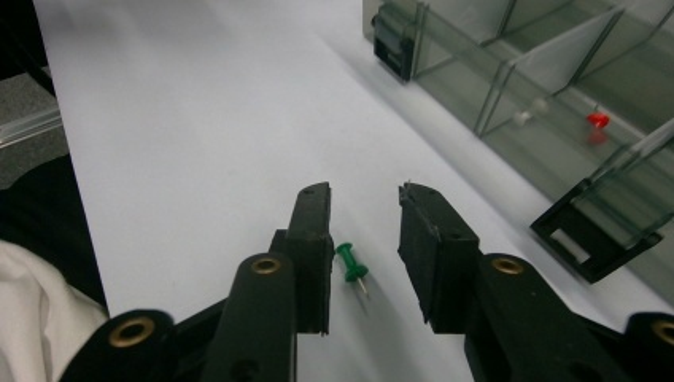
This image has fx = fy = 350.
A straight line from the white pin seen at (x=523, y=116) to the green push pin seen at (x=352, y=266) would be 0.085 meters long.
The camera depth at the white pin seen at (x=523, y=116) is 0.129 meters.
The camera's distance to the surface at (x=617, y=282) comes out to 0.123 meters.
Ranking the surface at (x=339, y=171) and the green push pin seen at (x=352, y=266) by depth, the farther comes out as the surface at (x=339, y=171).
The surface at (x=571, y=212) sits 0.118 meters from the camera.
